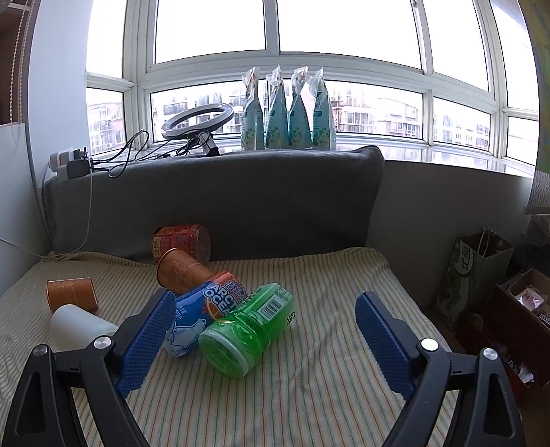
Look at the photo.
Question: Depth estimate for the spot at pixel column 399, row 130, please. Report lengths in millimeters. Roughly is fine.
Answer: 1206

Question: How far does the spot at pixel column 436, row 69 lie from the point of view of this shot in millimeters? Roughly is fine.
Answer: 1014

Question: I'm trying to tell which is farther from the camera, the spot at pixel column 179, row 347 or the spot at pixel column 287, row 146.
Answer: spot at pixel column 287, row 146

